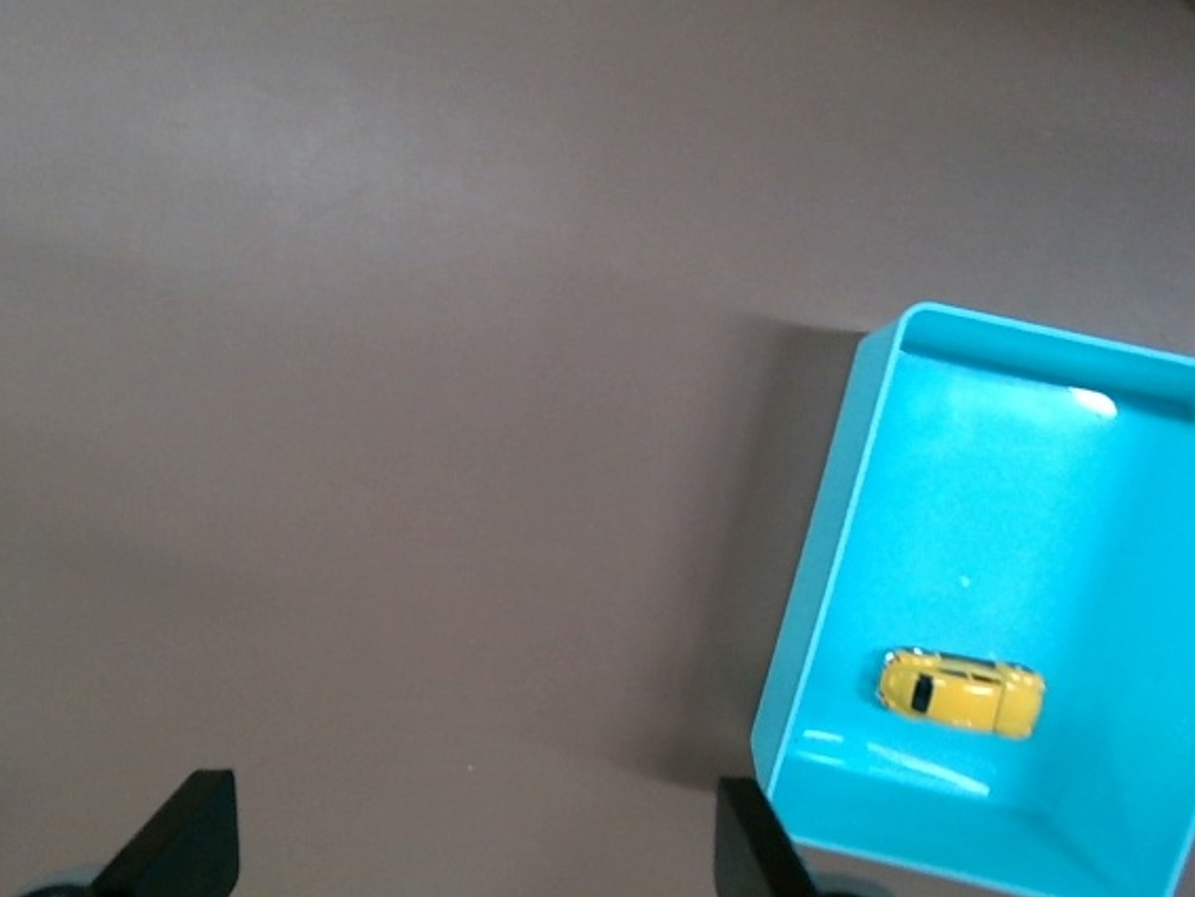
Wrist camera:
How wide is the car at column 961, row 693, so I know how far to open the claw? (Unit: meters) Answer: 0.05m
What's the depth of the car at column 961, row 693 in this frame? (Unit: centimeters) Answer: 53cm
